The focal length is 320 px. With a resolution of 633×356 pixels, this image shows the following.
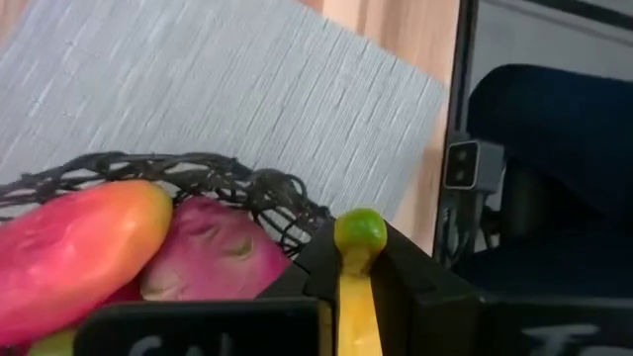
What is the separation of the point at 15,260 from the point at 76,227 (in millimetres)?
28

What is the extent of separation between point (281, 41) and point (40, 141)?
0.221m

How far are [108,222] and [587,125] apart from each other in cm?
65.5

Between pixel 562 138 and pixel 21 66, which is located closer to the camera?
pixel 21 66

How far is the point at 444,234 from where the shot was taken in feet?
1.059

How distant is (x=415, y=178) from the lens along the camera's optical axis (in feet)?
1.048

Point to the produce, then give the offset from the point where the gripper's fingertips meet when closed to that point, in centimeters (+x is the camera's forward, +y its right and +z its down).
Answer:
[94,246], offset (4.1, -11.7, 1.2)

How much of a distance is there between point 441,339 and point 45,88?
0.339 meters

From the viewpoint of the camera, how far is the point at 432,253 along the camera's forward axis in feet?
1.056

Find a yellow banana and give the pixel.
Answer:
(353, 287)

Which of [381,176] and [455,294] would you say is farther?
[381,176]

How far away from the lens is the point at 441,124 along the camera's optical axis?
32.7 cm

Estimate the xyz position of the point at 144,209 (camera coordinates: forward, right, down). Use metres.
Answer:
(0.168, -0.092, 0.015)

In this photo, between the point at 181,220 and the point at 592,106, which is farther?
the point at 592,106

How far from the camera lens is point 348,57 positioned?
31.1 centimetres

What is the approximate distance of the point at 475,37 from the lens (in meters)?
0.338

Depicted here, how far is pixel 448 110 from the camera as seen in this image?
32.9 cm

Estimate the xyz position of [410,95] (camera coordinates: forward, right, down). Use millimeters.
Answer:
(322, 92, -87)

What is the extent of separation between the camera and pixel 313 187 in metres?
0.300
